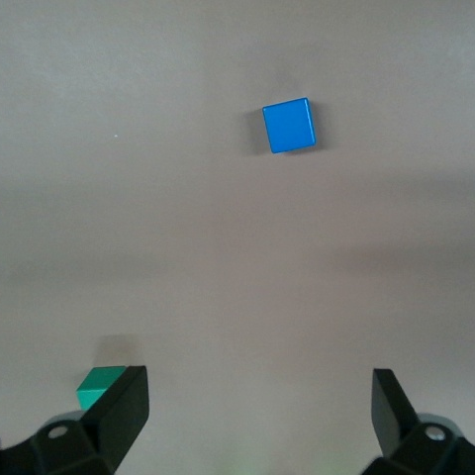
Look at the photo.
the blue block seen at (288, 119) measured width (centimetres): 4.8
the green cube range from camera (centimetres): 53.6
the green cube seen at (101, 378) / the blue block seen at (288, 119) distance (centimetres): 43.7
